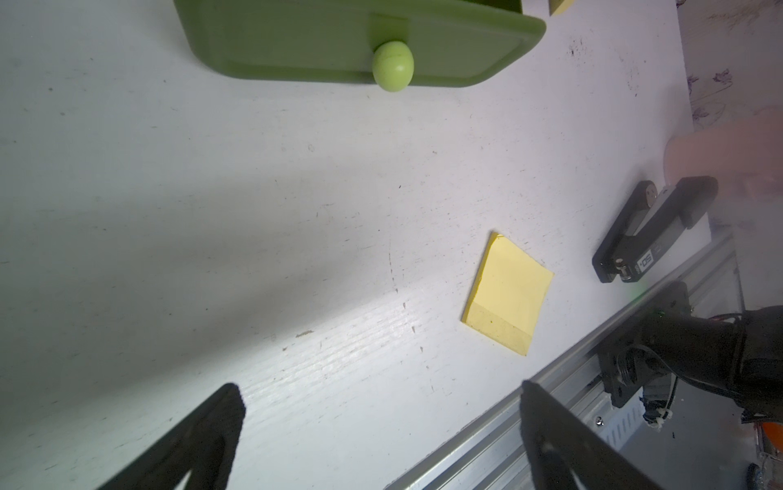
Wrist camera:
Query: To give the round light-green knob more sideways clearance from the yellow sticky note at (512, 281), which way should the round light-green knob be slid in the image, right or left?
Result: Left
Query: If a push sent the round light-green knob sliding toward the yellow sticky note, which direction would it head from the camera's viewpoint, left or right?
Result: Right
